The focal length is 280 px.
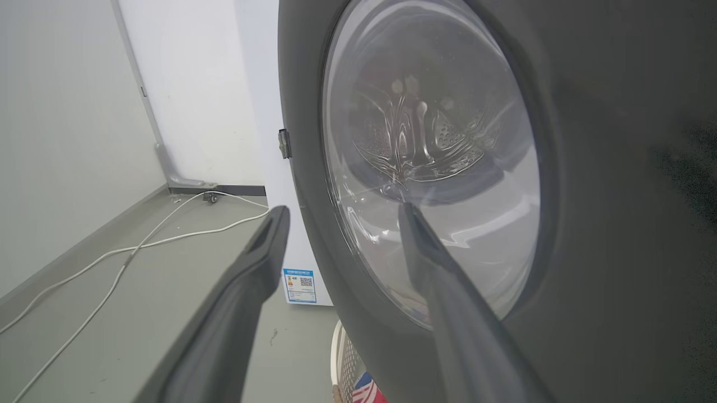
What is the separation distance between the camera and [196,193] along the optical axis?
4.027 feet

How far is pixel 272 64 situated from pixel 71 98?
835mm

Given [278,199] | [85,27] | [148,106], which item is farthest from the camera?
[148,106]

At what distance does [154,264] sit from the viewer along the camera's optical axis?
0.856 meters

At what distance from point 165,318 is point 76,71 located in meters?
0.796

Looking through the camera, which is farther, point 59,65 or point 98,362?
point 59,65

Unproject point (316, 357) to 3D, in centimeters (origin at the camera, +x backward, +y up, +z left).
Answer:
(-58.6, -35.3, 8.5)

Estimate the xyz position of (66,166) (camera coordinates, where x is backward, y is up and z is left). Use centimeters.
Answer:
(-78.5, 8.6, 87.5)

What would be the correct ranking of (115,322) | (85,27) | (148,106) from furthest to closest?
1. (148,106)
2. (85,27)
3. (115,322)

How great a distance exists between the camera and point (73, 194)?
809mm

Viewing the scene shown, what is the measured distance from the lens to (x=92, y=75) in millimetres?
838

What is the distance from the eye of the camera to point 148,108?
3.515ft

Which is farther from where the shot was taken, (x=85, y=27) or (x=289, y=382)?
(x=85, y=27)

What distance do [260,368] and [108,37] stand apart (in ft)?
3.774

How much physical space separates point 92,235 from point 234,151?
55.5 cm

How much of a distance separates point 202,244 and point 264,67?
2.478ft

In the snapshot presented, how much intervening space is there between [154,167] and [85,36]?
505 millimetres

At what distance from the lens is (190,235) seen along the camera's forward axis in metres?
0.988

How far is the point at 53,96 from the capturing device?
2.407ft

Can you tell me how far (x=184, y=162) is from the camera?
1.194 m

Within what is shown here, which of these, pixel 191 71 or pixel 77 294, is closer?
pixel 77 294

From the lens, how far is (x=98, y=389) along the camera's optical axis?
1.727 ft

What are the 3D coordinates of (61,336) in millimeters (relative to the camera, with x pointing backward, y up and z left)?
(-626, -351, 726)
